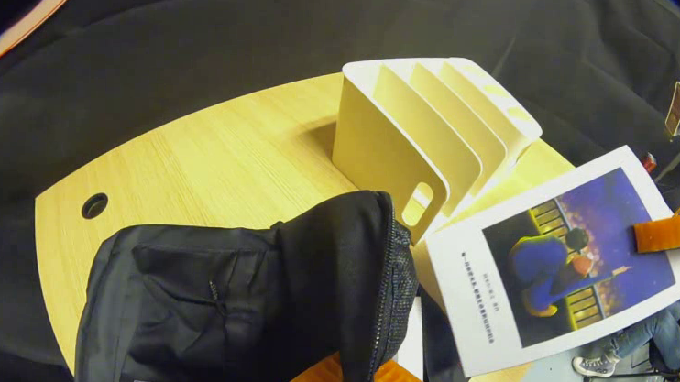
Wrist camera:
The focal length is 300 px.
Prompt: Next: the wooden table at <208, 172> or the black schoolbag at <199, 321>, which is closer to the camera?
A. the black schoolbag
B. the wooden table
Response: A.

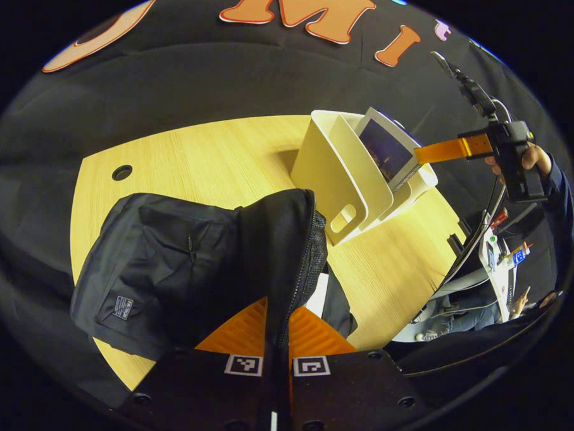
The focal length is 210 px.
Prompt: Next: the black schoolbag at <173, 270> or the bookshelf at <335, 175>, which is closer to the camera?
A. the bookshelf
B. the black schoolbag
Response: B.

